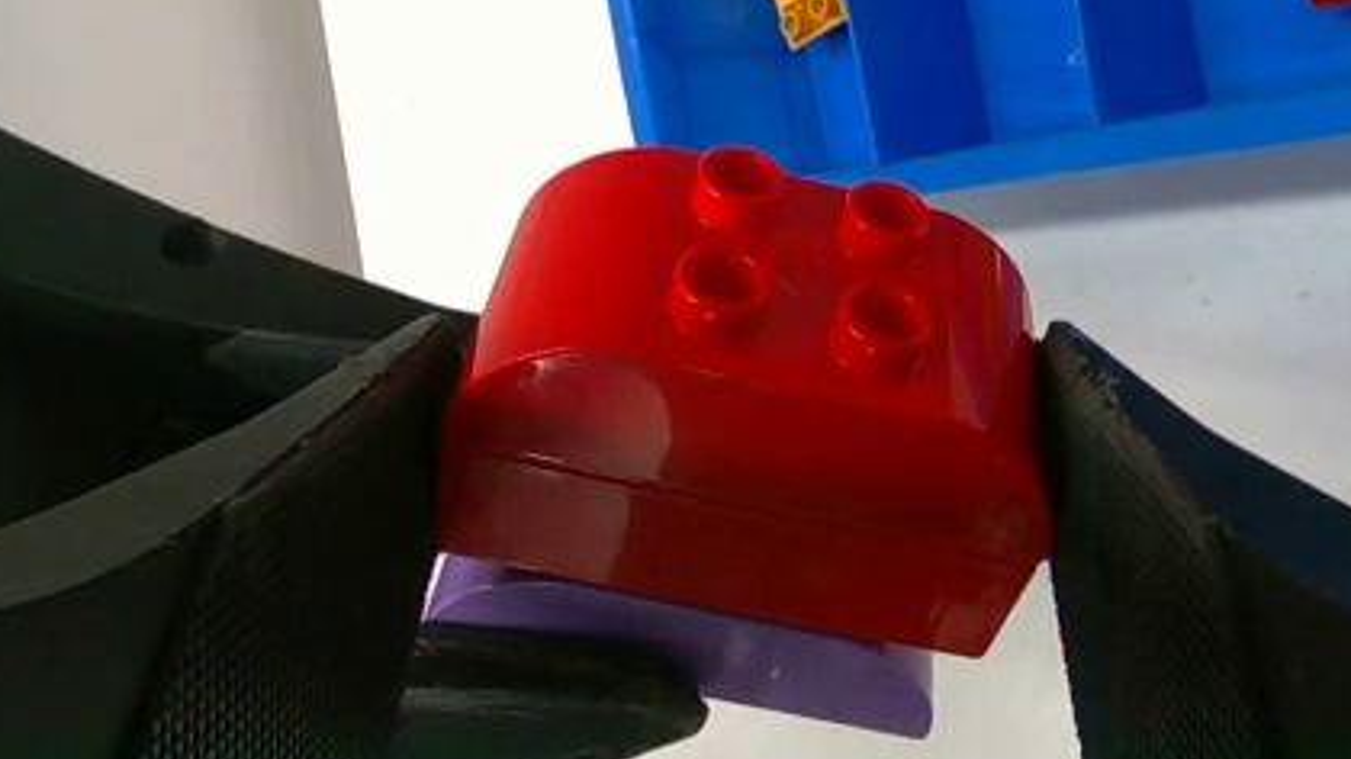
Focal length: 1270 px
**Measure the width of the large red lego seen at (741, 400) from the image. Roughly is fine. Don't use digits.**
six centimetres

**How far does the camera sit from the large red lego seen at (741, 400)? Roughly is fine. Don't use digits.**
twelve centimetres

